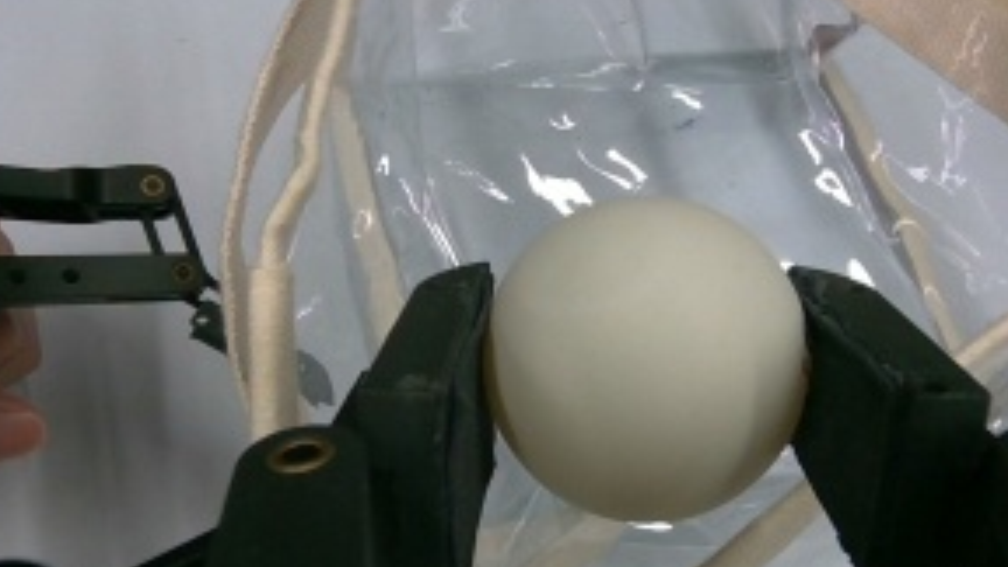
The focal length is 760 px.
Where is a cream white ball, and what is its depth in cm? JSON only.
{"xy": [642, 355], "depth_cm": 8.0}
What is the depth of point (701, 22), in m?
0.379
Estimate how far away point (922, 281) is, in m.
0.349
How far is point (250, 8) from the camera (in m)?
0.337
